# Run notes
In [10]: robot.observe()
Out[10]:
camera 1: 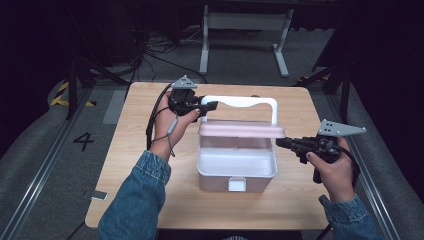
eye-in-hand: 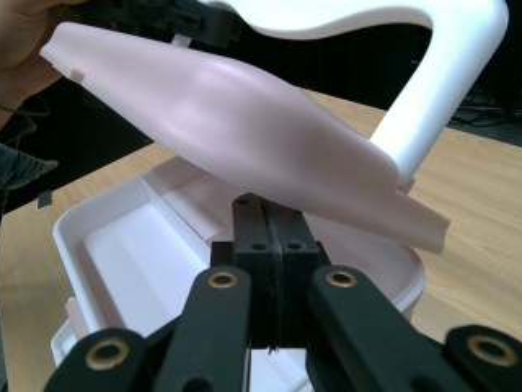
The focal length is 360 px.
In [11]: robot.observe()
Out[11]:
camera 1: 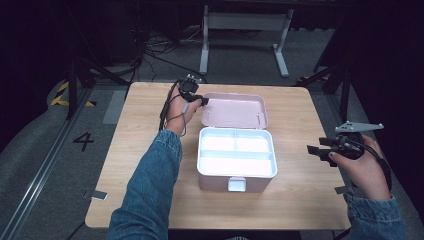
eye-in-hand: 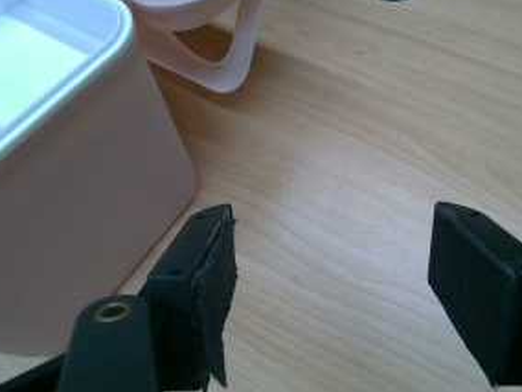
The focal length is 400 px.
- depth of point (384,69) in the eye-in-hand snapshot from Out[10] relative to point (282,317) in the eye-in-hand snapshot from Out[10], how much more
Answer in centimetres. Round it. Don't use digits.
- one hundred forty-six centimetres
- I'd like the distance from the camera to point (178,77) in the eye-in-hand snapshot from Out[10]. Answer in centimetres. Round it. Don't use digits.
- nine centimetres
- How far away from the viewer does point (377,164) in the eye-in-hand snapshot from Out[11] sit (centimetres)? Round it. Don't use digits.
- twenty-eight centimetres
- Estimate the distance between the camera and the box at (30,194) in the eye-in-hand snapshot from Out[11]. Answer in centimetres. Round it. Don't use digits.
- seventeen centimetres
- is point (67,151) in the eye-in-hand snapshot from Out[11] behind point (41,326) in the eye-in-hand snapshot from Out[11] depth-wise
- no
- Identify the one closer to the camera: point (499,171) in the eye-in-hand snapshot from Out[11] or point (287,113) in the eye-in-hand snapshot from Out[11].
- point (499,171) in the eye-in-hand snapshot from Out[11]
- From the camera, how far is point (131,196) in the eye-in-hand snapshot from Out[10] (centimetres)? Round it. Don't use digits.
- twenty-nine centimetres
